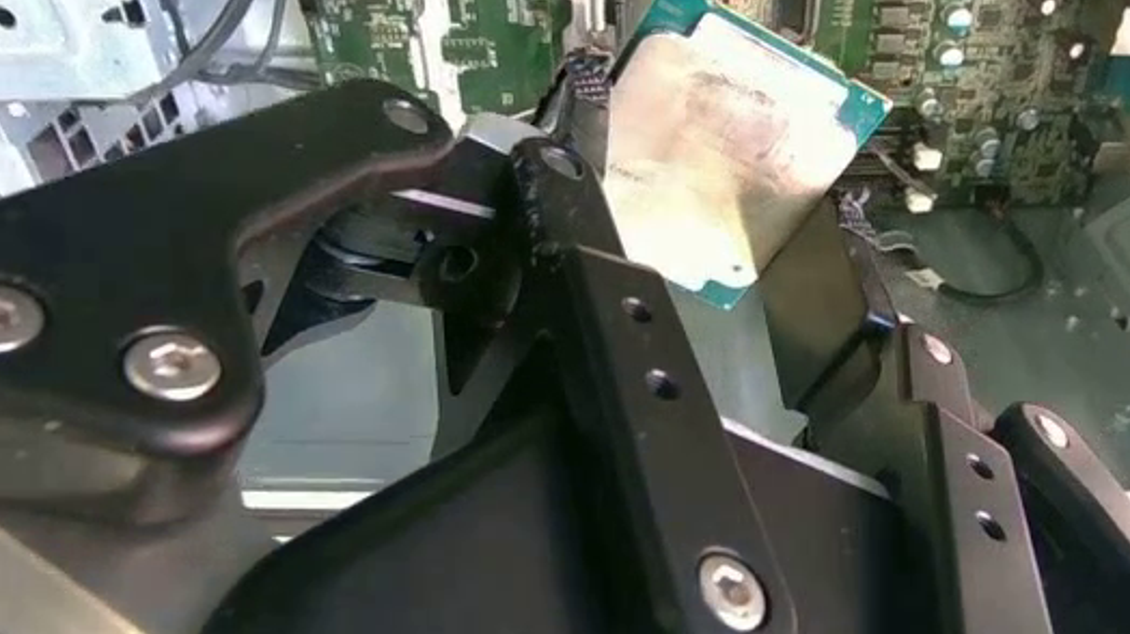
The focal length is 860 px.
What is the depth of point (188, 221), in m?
0.073
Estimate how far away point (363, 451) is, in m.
0.248
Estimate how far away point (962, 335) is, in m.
0.298
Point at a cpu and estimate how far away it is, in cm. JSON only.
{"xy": [725, 156], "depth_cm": 14.5}
